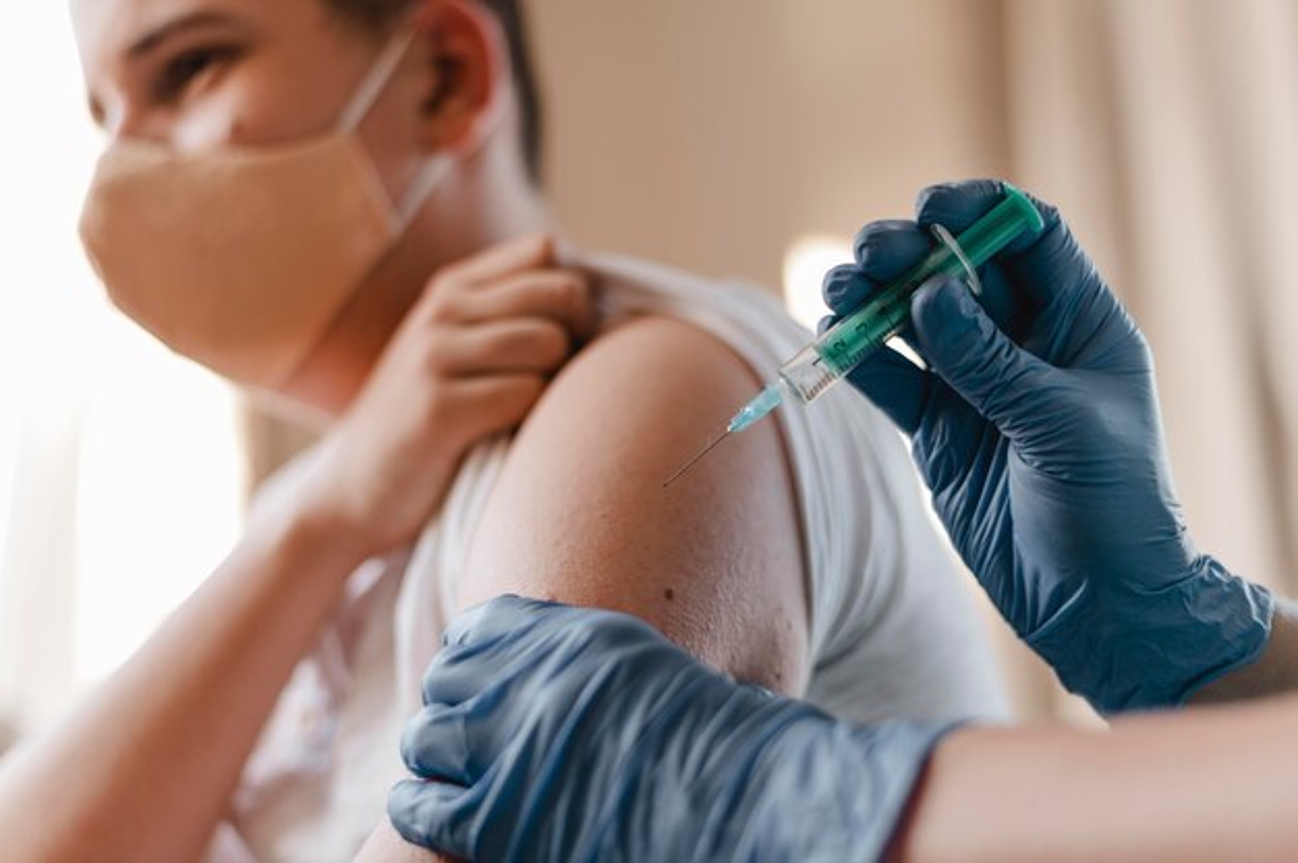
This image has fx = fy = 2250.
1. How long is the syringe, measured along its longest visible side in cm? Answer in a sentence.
A ruler laid along the syringe would read about 14.1 cm.
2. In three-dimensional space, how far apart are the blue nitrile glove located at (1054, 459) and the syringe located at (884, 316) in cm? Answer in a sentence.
The segment joining the blue nitrile glove located at (1054, 459) and the syringe located at (884, 316) has a length of 6.8 cm.
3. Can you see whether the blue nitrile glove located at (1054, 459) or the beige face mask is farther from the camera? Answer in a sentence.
Ranking the blue nitrile glove located at (1054, 459) and the beige face mask by depth, the farther comes out as the beige face mask.
